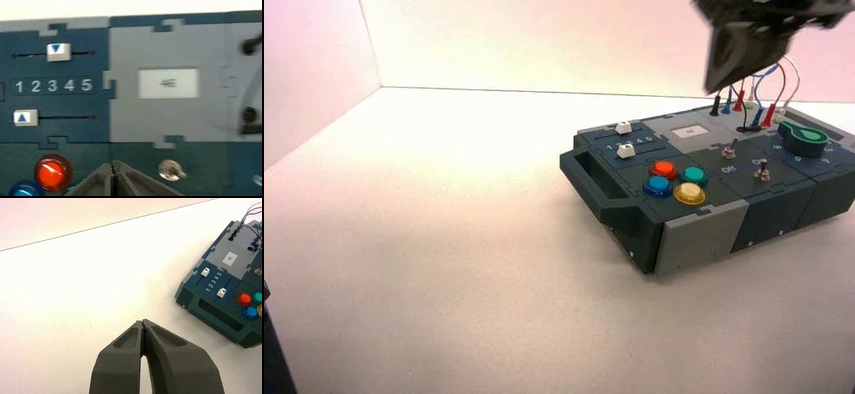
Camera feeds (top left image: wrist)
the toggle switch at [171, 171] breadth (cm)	2
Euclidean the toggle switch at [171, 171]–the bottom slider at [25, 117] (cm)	13
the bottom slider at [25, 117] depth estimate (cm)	23
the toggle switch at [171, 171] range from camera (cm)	23
